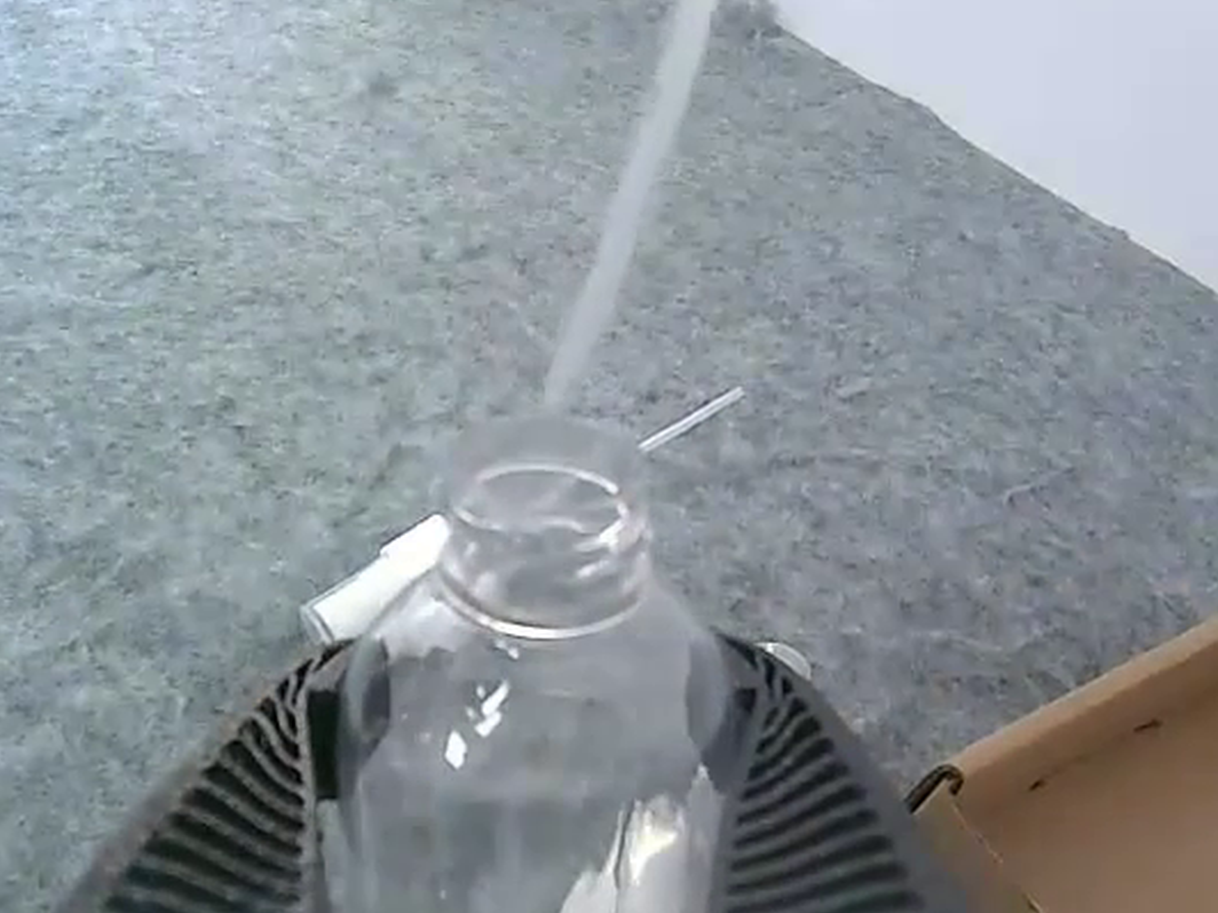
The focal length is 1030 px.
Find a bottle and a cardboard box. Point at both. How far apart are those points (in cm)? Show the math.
Bottle: at (541, 760), depth ≈ 11.8 cm
Cardboard box: at (1116, 868), depth ≈ 23.0 cm
Gap across the image ≈ 13.6 cm
Depth gap = 23.0 − 11.8 = 11.2 cm
Straight-line distance = √(gap across the image² + depth gap²) = √(13.6² + 11.2²) = 17.6 cm
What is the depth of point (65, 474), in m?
0.259
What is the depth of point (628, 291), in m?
0.324
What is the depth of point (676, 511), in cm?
27.6
